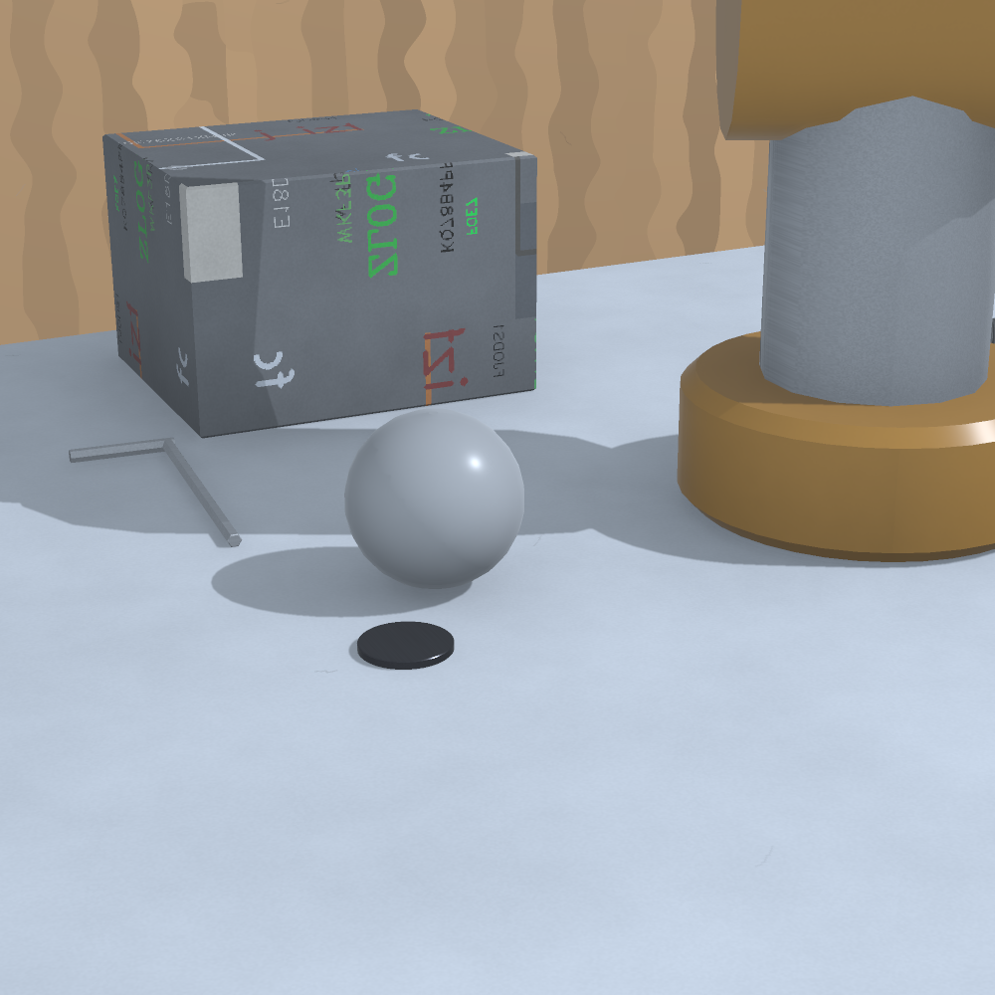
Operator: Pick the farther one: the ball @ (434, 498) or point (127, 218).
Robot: Measured from the camera, the farther of the ball @ (434, 498) and point (127, 218) is point (127, 218).
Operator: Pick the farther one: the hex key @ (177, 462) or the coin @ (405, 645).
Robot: Measured from the camera, the farther of the hex key @ (177, 462) and the coin @ (405, 645) is the hex key.
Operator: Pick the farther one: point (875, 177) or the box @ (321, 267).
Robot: Measured from the camera, the farther of point (875, 177) and the box @ (321, 267) is the box @ (321, 267).
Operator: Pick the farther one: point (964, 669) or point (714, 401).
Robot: Measured from the camera, the farther of point (964, 669) and point (714, 401) is point (714, 401).
